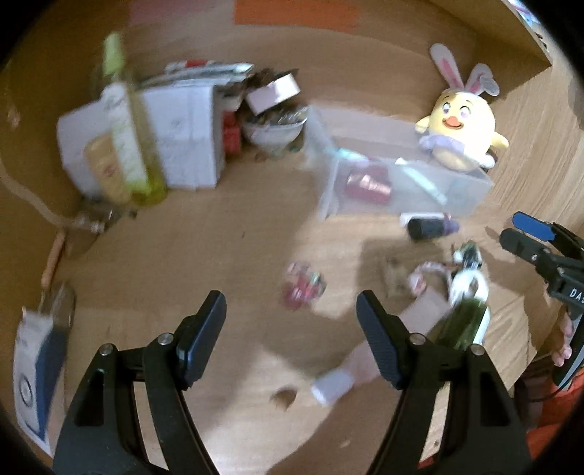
**Question:** Which is the more distant of the surface at (295,231) and the dark green bottle at (460,322)? Answer in a sentence.
**Answer:** The surface at (295,231) is further away.

**Question:** From where this photo was taken, how far away is the pink wrapper at (303,285)? Tell me briefly.
**Answer:** Close to 18.9 centimetres.

**Question:** What depth does the camera see the surface at (229,48) at? Answer in a sentence.
**Answer:** The camera is 25.6 centimetres from the surface at (229,48).

**Question:** is the camera less than 7 centimetres away from the surface at (368,312)
(yes/no)
**Answer:** no

**Question:** Quick one: depth of the surface at (281,136)? Tell me briefly.
**Answer:** Maybe 30.2 centimetres.

**Question:** Can you tell how far the surface at (294,318) is from the camera? Answer in a sentence.
**Answer:** It's about 16.9 centimetres away.

**Question:** Estimate the real-world distance between the dark green bottle at (460,322) and the pink wrapper at (303,285). Tell me briefly.
**Answer:** Just about 13.9 centimetres.

**Question:** How far off is the surface at (420,401) from whoever took this picture? Answer in a sentence.
**Answer:** The surface at (420,401) sits about 4.2 centimetres away.

